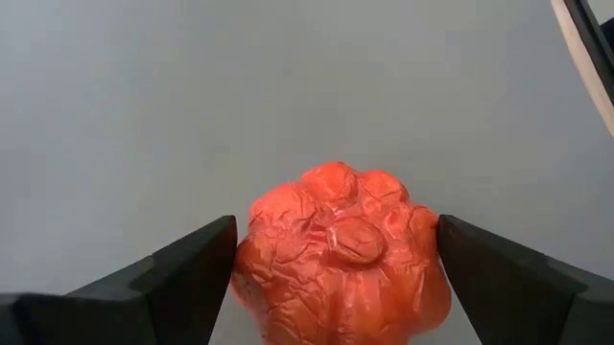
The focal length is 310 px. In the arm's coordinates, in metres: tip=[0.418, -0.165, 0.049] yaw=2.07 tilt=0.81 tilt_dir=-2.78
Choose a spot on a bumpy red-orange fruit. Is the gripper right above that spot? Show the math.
Bumpy red-orange fruit: pixel (340, 284)
Spot straight below the gripper: (338, 229)
Error right in the picture ≈ -0.004 m
Error up in the picture ≈ -0.020 m
Picture right, in the arm's axes = (cos(yaw), sin(yaw)) = (cos(2.07), sin(2.07)) = (-0.479, 0.878)
Picture up, in the arm's axes = (-sin(yaw), cos(yaw)) = (-0.878, -0.479)
Move = error right × picture right + error up × picture up = -0.004 × (-0.479, 0.878) + (-0.020) × (-0.878, -0.479) = (0.019, 0.006) m
Goal = tip + move = (0.418, -0.165) + (0.019, 0.006) = (0.437, -0.159) m
Distance to move = √(0.019² + 0.006²) = 0.01992 m
Lined up (within 0.02 m)? 0.01992 < 0.02, so yes
